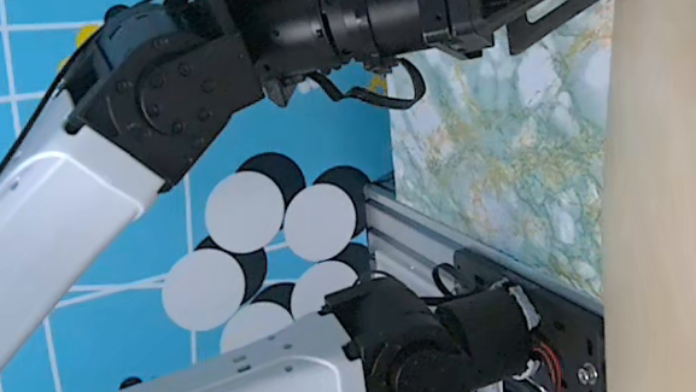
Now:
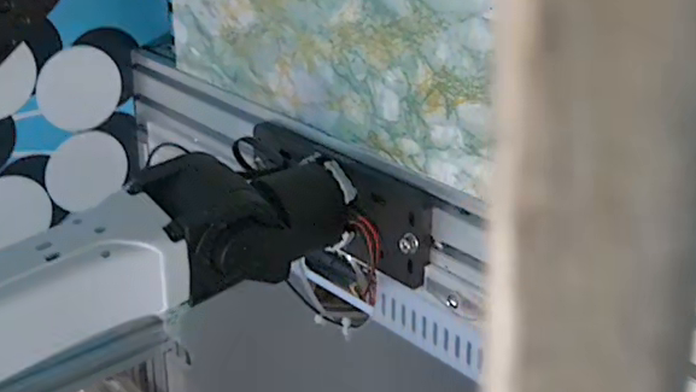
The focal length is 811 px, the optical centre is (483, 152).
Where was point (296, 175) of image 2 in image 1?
[483, 300]
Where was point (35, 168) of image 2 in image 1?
[282, 295]
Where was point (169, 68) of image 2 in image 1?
[392, 201]
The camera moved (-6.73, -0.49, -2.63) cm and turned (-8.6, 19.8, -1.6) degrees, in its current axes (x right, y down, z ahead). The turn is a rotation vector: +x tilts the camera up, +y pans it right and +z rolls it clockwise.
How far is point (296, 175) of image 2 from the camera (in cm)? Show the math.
In image 1: (483, 300)
Lens distortion: small, but non-square pixels can throw off triangulation
Depth ≈ 58.0 cm
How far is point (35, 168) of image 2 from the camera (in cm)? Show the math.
In image 1: (282, 295)
Lens distortion: small, but non-square pixels can throw off triangulation
Depth ≈ 75.6 cm
